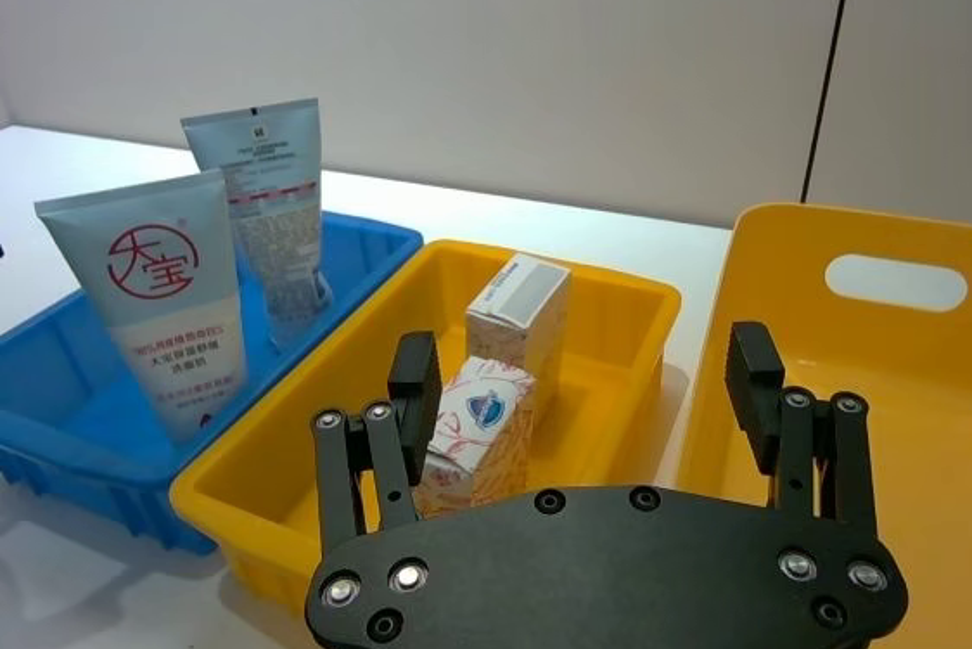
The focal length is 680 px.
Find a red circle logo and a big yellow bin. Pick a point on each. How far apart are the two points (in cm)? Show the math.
Red circle logo: pixel (153, 262), depth ≈ 30.8 cm
Big yellow bin: pixel (969, 430), depth ≈ 41.3 cm
Offset across the image ≈ 44.9 cm
Depth offset = 41.3 − 30.8 = 10.5 cm
Straight-line distance = √(offset across the image² + depth offset²) = √(44.9² + 10.5²) = 46.1 cm
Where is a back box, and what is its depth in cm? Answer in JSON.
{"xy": [516, 310], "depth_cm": 32.8}
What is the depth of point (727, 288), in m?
0.38
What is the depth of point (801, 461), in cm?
14.4
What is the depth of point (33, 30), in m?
0.74
